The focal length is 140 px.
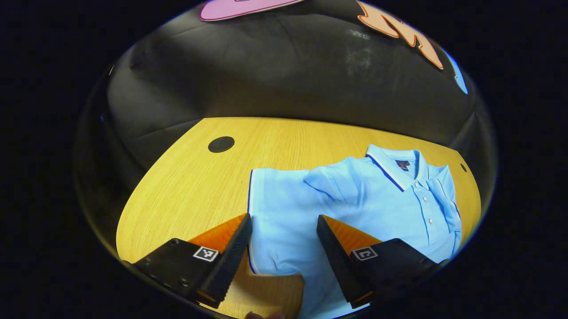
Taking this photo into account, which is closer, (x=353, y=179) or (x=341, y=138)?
(x=353, y=179)

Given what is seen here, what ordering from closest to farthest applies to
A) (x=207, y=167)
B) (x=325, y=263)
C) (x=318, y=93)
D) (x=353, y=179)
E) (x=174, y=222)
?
(x=325, y=263)
(x=174, y=222)
(x=353, y=179)
(x=207, y=167)
(x=318, y=93)

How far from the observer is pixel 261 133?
0.913 feet

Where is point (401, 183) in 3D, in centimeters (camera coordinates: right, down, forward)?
(18.9, 4.0, 16.7)

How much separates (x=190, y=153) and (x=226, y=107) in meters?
0.16

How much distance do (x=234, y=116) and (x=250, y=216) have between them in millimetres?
290

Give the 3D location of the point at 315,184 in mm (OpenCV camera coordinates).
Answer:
(41, 33, 174)

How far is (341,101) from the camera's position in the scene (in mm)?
271

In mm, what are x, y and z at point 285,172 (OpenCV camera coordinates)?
(3, 17, 193)

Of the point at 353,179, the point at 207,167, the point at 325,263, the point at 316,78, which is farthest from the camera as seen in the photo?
the point at 316,78

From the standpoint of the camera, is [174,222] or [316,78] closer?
[174,222]

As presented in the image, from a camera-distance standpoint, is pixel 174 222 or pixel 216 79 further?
pixel 216 79

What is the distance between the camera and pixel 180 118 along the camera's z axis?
1.028 feet

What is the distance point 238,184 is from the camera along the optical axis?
0.18m

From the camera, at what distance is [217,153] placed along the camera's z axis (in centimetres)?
22.8

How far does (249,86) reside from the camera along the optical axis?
0.26 m

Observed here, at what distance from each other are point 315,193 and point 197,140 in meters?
0.26

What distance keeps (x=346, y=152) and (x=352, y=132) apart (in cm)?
9.4

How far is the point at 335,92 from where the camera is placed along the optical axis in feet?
0.84

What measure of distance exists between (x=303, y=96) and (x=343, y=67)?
0.379 feet

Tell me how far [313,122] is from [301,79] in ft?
0.40

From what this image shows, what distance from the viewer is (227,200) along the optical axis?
6.24 inches

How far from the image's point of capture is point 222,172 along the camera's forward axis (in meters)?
0.20
